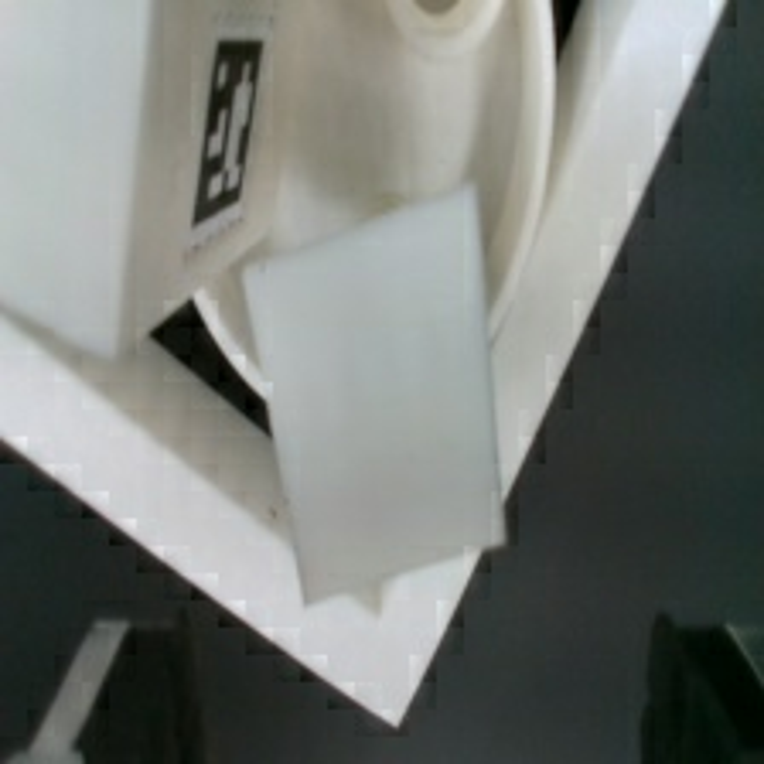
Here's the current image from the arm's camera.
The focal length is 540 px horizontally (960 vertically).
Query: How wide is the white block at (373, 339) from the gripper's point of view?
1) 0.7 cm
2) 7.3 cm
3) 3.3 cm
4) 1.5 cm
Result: 3)
